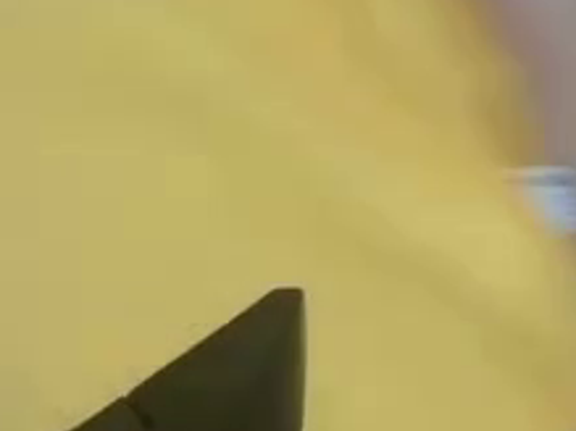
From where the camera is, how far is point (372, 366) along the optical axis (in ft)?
0.763

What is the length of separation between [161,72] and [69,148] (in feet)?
0.106

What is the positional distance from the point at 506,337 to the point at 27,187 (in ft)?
0.448

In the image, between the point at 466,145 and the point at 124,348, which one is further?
the point at 466,145

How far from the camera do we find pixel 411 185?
0.245 meters

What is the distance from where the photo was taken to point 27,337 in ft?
0.722

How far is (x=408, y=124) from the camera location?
248 millimetres

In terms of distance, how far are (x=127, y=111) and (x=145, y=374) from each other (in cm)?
7.0

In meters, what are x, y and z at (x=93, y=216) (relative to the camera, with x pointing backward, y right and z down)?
(-0.228, -0.050, 0.000)

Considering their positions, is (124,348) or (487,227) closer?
(124,348)

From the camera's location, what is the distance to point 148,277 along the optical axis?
0.747ft

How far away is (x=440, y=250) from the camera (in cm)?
24.2

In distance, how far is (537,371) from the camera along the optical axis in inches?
9.44

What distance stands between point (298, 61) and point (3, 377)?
11.4 cm

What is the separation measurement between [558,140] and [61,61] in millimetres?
147

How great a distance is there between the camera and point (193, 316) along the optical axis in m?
0.228

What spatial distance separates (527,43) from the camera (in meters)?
0.260

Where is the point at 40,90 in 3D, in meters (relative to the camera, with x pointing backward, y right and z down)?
(-0.232, -0.065, -0.033)

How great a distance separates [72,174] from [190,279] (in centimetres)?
4.1

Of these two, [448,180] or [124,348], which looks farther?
[448,180]

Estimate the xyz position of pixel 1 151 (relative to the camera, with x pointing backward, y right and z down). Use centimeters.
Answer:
(-22.8, -7.3, -1.7)
